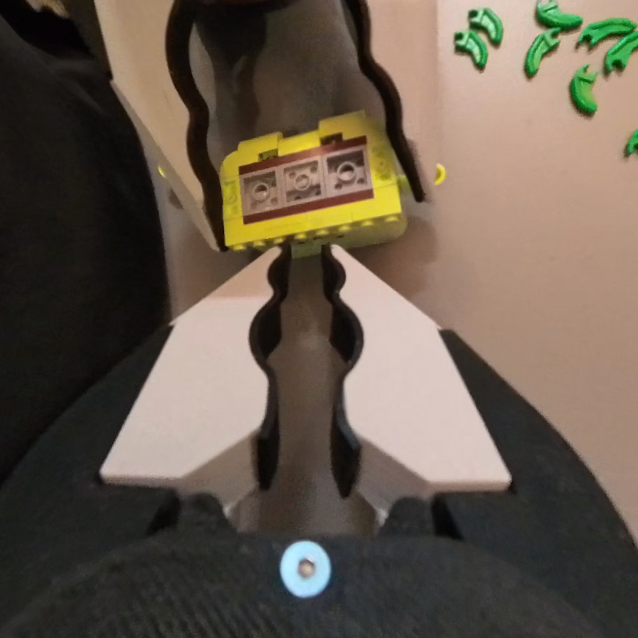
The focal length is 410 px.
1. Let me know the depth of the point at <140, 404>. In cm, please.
The camera is 7.6 centimeters from the point at <140, 404>.
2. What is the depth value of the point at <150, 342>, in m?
That's 0.090 meters.
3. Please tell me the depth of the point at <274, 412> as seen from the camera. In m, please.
Somewhere near 0.077 meters.
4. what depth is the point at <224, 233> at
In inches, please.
About 5.9 inches from the camera.
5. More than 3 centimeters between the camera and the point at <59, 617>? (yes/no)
yes
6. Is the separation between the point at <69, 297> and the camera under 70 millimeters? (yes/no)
no
